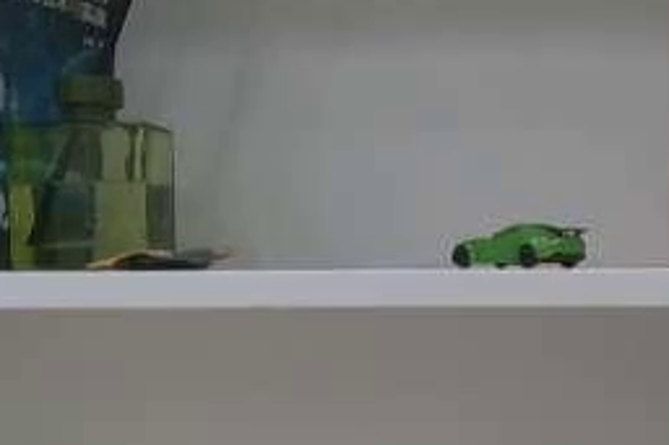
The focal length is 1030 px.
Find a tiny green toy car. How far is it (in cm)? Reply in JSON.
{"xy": [529, 243], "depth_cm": 55.2}
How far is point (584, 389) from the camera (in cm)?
74.6
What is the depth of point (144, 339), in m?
0.75
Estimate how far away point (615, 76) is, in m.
0.72
